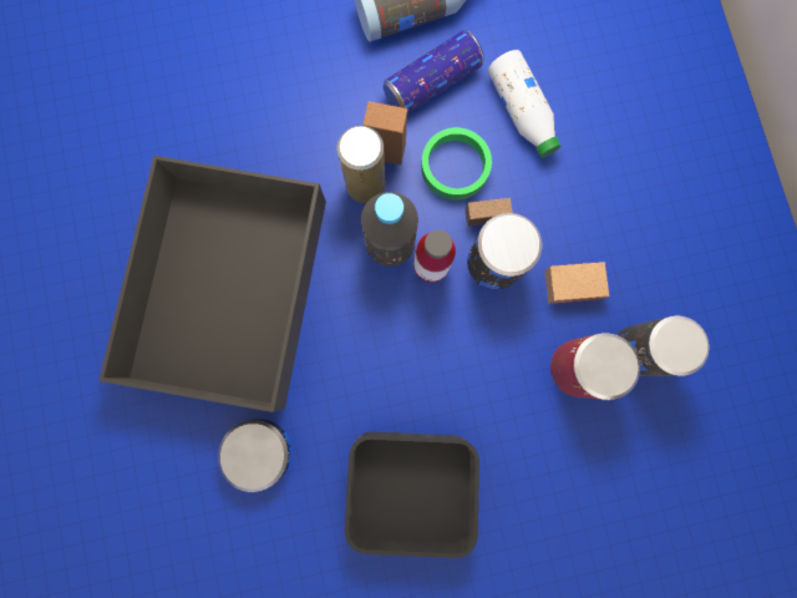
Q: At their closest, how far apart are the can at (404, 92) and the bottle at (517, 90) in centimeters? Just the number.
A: 1
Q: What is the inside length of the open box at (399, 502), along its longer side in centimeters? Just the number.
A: 15
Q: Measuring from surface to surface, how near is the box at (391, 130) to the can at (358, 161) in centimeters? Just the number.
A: 1
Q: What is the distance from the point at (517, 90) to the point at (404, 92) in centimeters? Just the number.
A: 15
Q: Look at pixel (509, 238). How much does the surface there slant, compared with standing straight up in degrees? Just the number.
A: 90
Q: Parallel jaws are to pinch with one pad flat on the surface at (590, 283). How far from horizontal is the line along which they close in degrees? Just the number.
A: 90
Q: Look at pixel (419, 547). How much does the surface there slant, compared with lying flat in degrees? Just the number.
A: 88
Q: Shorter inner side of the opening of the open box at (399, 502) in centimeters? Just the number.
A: 12
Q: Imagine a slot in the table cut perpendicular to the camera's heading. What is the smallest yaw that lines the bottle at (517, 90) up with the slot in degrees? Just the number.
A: 65
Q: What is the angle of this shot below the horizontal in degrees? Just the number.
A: 82
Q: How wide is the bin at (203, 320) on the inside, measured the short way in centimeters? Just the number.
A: 20
